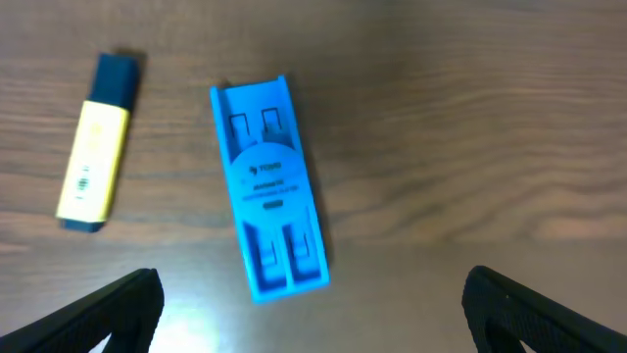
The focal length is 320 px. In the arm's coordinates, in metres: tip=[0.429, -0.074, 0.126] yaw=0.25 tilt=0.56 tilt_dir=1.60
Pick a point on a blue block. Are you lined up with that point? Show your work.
Blue block: pixel (275, 216)
Where the gripper would land: (287, 249)
Error right in the picture: about -0.008 m
Error up in the picture: about 0.021 m
Picture right, in the arm's axes = (cos(yaw), sin(yaw)) = (cos(0.25), sin(0.25)) = (0.969, 0.247)
Picture up, in the arm's axes = (-sin(yaw), cos(yaw)) = (-0.247, 0.969)
Move = error right * picture right + error up * picture up = -0.008 * (0.969, 0.247) + 0.021 * (-0.247, 0.969) = (-0.013, 0.018) m
New position = tip + move = (0.429, -0.074) + (-0.013, 0.018) = (0.416, -0.056) m
Length of the move = sqrt((-0.013)^2 + 0.018^2) = 0.022 m
Lined up (within 0.02 m)? 0.022 >= 0.02, so no
